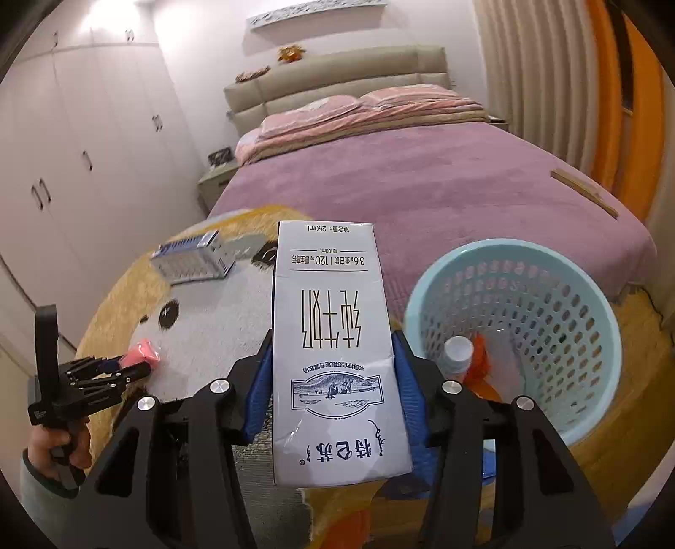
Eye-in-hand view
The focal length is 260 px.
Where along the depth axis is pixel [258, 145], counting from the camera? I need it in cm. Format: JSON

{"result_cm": 141.2}

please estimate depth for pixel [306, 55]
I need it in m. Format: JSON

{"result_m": 1.574}

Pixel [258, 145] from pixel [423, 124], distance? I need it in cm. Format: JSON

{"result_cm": 102.5}

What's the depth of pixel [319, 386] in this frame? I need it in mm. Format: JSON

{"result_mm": 98}

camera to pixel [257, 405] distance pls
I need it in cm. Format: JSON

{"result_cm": 7.8}

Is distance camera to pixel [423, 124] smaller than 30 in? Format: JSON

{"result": false}

